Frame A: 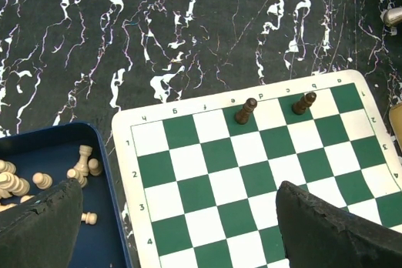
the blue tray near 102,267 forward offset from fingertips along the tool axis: 4 cm
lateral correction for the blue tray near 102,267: Left
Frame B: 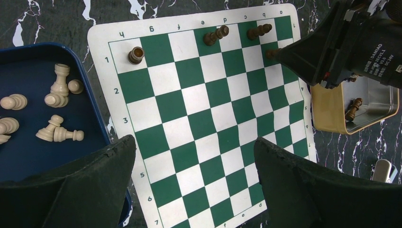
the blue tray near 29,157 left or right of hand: Left
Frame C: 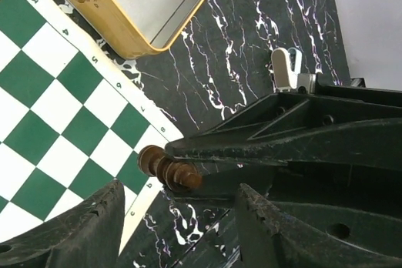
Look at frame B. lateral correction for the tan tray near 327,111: Right
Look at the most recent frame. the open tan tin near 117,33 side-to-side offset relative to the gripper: Left by 6 cm
